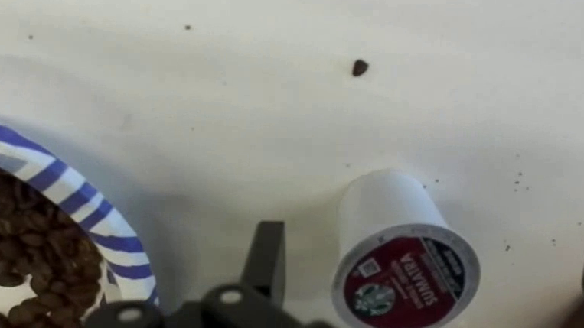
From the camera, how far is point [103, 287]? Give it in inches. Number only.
8.9

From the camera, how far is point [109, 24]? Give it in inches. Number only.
7.2

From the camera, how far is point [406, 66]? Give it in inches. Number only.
7.5

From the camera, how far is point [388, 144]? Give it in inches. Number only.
8.1

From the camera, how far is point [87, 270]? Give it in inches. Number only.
8.9

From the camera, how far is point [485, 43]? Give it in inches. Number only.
7.4

